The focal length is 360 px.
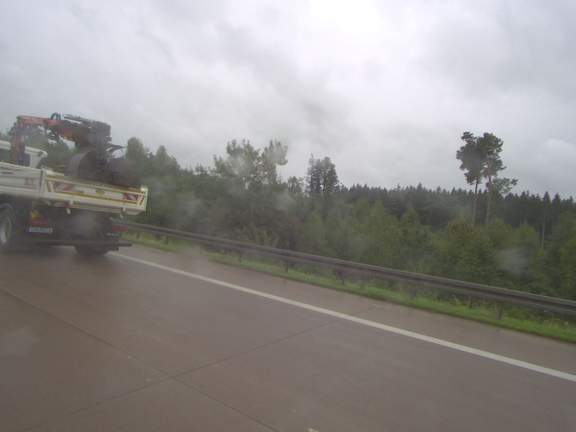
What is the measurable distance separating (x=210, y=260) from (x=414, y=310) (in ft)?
22.9

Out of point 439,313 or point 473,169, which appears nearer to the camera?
point 439,313

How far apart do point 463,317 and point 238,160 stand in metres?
29.2

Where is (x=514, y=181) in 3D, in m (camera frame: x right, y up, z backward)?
(32.76, 4.71, -51.55)

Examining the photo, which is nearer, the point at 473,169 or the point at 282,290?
the point at 282,290

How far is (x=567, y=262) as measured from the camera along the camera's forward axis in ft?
118

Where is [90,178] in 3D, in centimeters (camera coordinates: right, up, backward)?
(-401, 73, -723)

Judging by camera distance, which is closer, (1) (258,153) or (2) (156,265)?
(2) (156,265)

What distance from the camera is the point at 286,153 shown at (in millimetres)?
35224

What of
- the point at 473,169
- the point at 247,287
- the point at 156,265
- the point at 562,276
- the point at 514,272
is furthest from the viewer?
the point at 473,169

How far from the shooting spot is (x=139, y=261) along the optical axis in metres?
9.93

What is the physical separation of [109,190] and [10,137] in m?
5.24

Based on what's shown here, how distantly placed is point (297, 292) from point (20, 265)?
18.7 feet

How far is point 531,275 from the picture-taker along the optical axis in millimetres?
39949

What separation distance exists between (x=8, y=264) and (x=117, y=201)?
7.27 ft

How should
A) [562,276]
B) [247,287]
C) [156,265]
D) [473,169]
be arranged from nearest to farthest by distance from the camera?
[247,287]
[156,265]
[562,276]
[473,169]

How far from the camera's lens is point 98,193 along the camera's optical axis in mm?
7289

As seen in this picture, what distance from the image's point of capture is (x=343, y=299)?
8396 mm

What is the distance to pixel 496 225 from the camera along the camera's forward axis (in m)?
34.9

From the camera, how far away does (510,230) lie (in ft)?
111

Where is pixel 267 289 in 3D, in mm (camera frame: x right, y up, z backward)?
(-480, -1642, -8182)

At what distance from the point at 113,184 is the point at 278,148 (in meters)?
27.6

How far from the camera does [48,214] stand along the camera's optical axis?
6.93 metres
